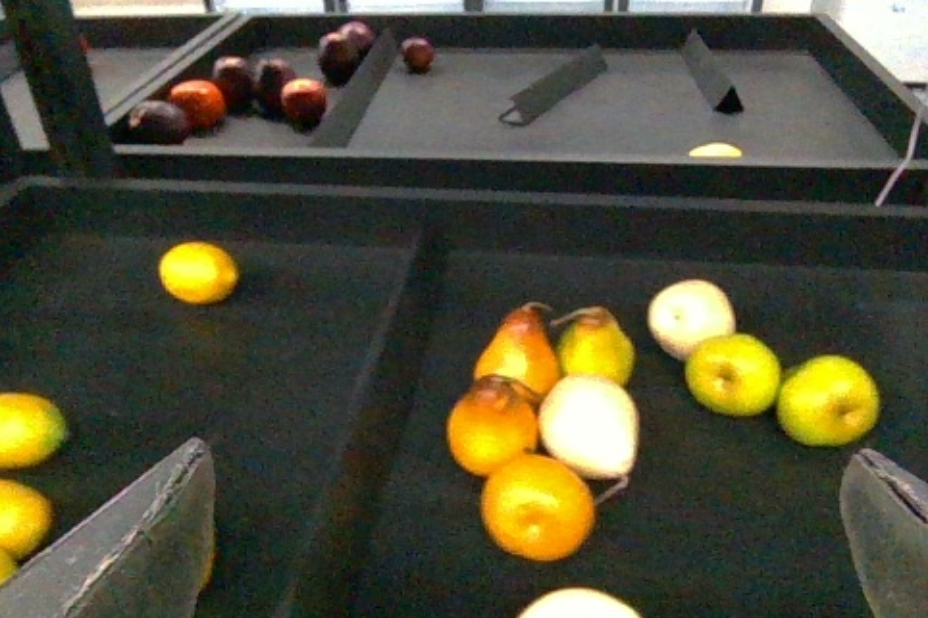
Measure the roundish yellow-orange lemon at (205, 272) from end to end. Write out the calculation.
True size ≈ 8.7 cm
Opposite edges: (158, 272), (237, 272)
Size in the image = 237 − 158 = 79 px
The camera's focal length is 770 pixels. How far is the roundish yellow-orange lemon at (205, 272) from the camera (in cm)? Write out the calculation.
Distance = focal length × true size ÷ size in the image = 770 × 8.7 ÷ 79 = 84.8 cm
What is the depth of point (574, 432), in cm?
61.8
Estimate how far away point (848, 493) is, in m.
0.100
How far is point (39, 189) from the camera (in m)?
0.987
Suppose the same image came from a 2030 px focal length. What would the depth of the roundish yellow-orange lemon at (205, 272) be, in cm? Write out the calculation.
Distance = focal length × true size ÷ size in the image = 2030 × 8.7 ÷ 79 = 223.6 cm
